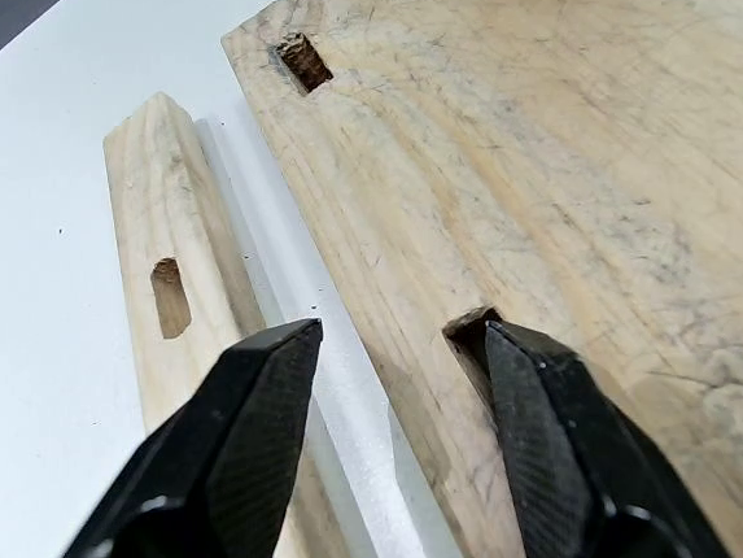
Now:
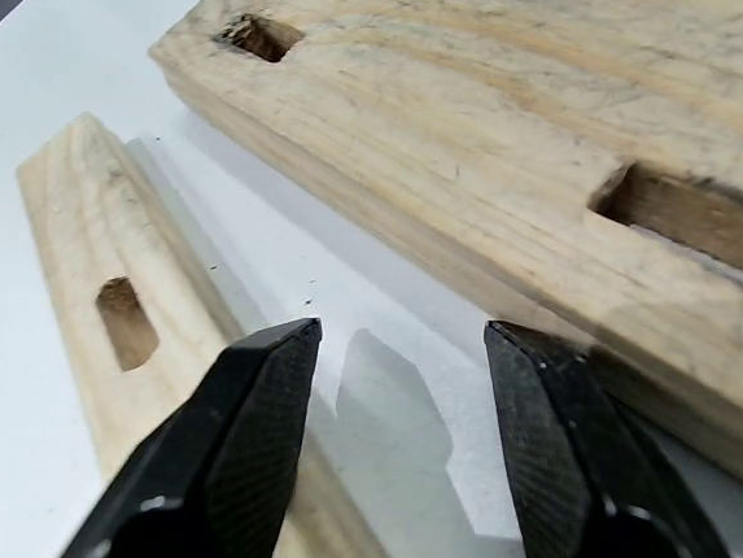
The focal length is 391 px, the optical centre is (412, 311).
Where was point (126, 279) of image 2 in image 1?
[174, 260]
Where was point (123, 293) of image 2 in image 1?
[173, 269]
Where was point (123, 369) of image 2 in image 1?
[164, 337]
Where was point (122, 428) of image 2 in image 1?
[154, 383]
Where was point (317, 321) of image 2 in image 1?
on the gripper
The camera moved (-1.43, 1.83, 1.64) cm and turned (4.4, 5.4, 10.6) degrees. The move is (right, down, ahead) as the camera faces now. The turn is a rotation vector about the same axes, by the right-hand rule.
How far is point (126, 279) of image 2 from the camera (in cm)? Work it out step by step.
Match in image 1: (174, 260)
Lens distortion: small
Without the rotation = (174, 260) rotated by (-4.4, -5.4, -10.6) degrees = (118, 339)
Shift in y = 339 - 279 = 60 px
Pixels from centre = 339 - 311 = 28 px
Depth = (focal length · move down - pixels from centre · move ahead) / shift = (391 · 1.83 - 28 · 1.64) / 60 = (715.53 - 45.92) / 60 = 669.61 / 60 = 11.2 cm
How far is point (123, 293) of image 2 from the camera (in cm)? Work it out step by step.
Match in image 1: (173, 269)
Lens distortion: small
Without the rotation = (173, 269) rotated by (-4.4, -5.4, -10.6) degrees = (118, 348)
Shift in y = 348 - 293 = 55 px
Pixels from centre = 348 - 311 = 37 px
Depth = (focal length · move down - pixels from centre · move ahead) / shift = (391 · 1.83 - 37 · 1.64) / 55 = (715.53 - 60.68) / 55 = 654.85 / 55 = 11.9 cm
